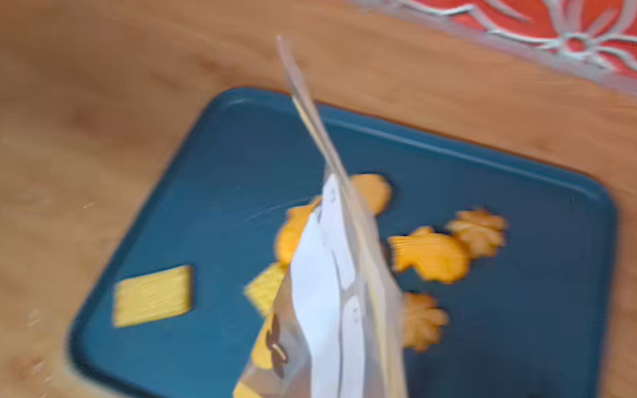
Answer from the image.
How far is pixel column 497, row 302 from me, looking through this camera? 373 millimetres
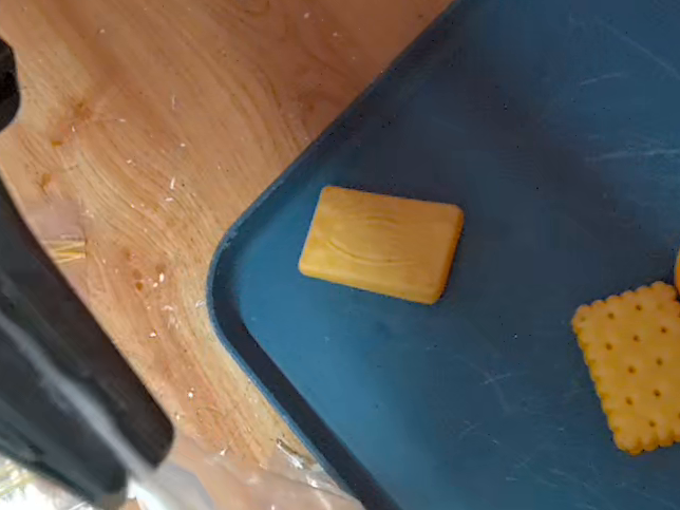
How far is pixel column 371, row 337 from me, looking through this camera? 270 millimetres
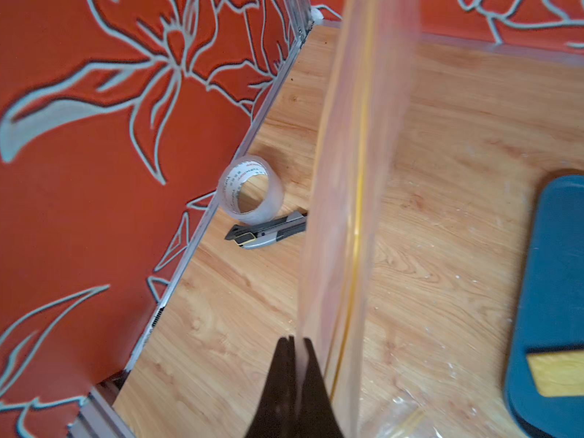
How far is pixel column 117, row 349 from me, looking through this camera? 396 millimetres
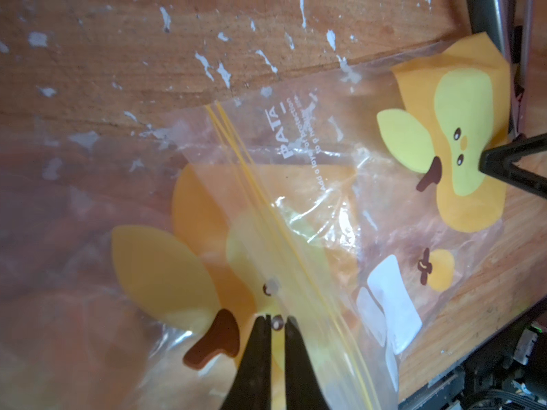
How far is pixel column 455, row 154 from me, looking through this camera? 146 millimetres
